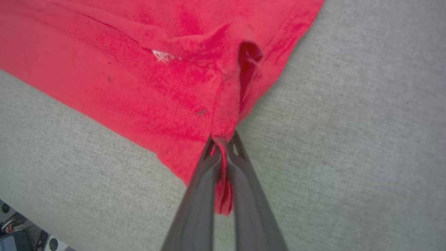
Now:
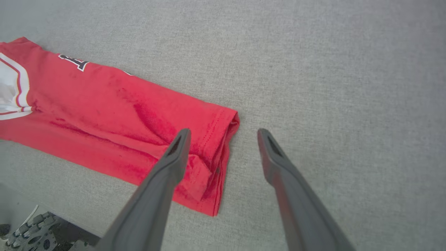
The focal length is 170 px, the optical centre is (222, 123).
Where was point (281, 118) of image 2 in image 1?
[336, 153]
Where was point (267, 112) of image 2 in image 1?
[318, 139]
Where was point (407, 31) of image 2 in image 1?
out of view
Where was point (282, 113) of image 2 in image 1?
[339, 145]
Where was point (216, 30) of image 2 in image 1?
out of view
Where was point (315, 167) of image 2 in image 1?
[365, 229]
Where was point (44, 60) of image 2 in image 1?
out of view
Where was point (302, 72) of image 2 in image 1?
[380, 87]
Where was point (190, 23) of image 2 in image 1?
out of view
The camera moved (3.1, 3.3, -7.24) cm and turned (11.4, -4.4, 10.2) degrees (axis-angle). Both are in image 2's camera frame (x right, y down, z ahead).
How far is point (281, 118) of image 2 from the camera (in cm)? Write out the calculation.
Match in image 1: (336, 153)
Lens distortion: small
Without the rotation = (336, 153) rotated by (-11.4, 4.4, -10.2) degrees = (369, 168)
Parallax in x = 369 − 281 = 88 px
Pixels from centre = 369 − 222 = 147 px
Depth = (focal length × move right − pixels from centre × move ahead) ÷ parallax = (170 × 3.1 − 147 × (-7.24)) ÷ 88 = (527 − (-1064.28)) ÷ 88 = 1591.28 ÷ 88 = 18.1 cm
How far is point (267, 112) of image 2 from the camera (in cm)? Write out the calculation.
Match in image 1: (318, 139)
Lens distortion: small
Without the rotation = (318, 139) rotated by (-11.4, 4.4, -10.2) degrees = (344, 155)
Parallax in x = 344 − 267 = 77 px
Pixels from centre = 344 − 222 = 122 px
Depth = (focal length × move right − pixels from centre × move ahead) ÷ parallax = (170 × 3.1 − 122 × (-7.24)) ÷ 77 = (527 − (-883.28)) ÷ 77 = 1410.28 ÷ 77 = 18.3 cm
